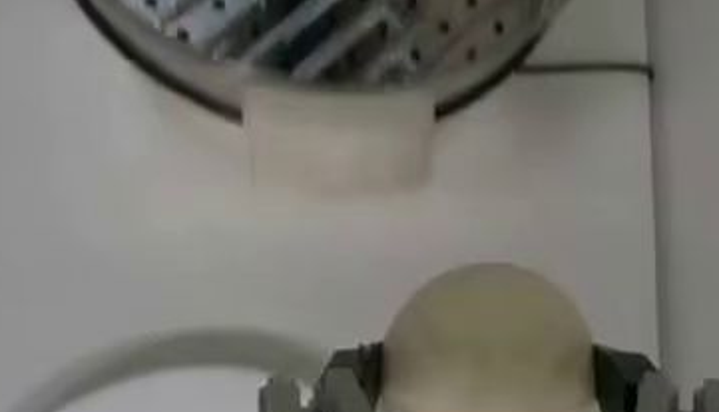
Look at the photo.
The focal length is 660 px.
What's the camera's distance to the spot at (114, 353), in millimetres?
about 461 mm
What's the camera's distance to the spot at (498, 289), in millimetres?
about 221 mm
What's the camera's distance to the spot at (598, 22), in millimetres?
about 556 mm
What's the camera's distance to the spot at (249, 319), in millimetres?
about 474 mm
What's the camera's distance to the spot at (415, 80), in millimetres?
about 363 mm
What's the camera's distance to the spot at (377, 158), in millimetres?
about 308 mm
